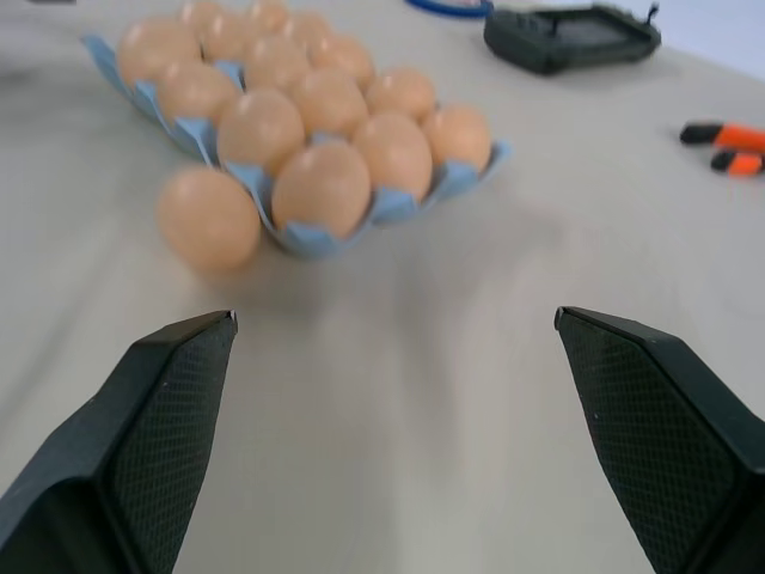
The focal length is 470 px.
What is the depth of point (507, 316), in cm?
19.9
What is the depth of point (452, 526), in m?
0.139
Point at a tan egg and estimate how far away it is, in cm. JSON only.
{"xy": [208, 220], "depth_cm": 17.7}
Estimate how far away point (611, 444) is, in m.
0.081
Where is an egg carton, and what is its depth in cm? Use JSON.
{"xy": [395, 206], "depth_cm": 20.3}
